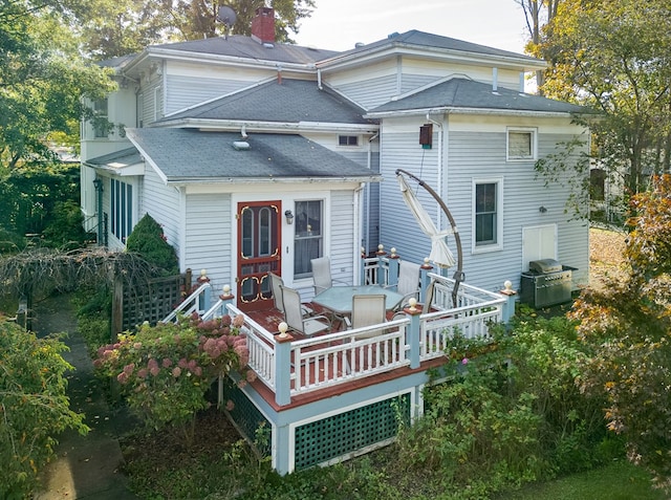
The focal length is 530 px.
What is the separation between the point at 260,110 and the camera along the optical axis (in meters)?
12.9

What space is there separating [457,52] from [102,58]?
84.4ft

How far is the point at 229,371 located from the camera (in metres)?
7.01

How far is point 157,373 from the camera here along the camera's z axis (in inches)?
241

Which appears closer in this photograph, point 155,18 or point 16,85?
point 16,85

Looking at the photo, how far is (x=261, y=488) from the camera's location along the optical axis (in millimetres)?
6105

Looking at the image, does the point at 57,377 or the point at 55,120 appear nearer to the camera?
the point at 57,377

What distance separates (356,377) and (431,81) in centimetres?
982

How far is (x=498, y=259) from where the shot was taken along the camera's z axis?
12742 millimetres

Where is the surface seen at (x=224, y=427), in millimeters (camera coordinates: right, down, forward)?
(-1574, 2522, 7547)

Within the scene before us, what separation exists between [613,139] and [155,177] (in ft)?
35.4

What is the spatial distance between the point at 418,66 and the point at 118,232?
30.0 ft

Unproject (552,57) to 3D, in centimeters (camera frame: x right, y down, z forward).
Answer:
(813, -724, 1991)

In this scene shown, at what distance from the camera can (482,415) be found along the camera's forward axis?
21.7ft

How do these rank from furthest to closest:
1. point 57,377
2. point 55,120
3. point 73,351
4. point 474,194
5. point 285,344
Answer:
point 55,120
point 474,194
point 73,351
point 285,344
point 57,377

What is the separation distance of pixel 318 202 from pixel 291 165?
0.90 m

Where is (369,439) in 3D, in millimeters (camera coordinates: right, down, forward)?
(454, 2530, 7070)

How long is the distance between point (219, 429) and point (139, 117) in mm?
12177

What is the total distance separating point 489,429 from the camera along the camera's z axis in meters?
6.62

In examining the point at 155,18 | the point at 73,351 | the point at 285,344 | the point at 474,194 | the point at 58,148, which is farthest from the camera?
the point at 58,148

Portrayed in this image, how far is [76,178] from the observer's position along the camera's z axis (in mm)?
23031

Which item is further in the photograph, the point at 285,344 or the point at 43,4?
the point at 43,4

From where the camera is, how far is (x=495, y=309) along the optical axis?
29.3 ft
